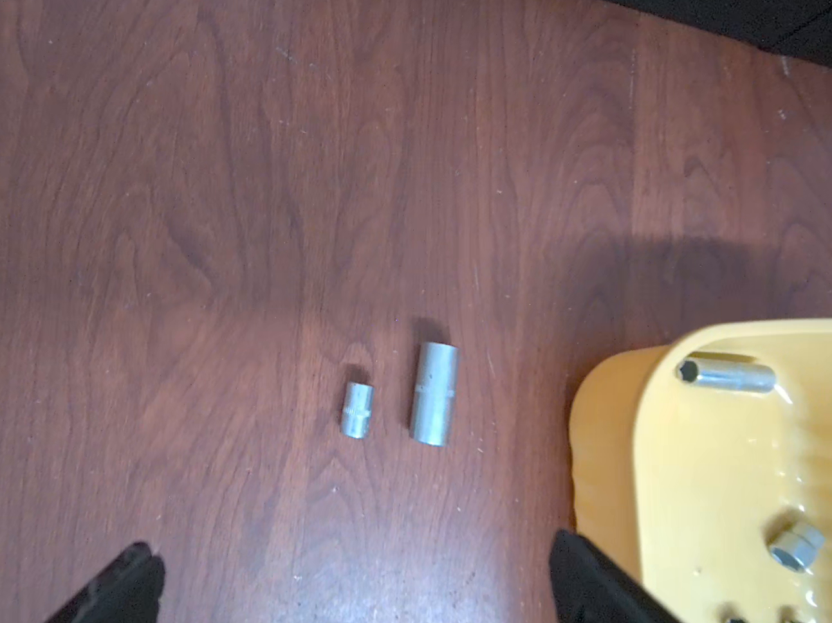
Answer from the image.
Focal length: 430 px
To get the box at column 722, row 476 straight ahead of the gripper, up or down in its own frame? down
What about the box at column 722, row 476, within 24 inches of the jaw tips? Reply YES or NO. YES
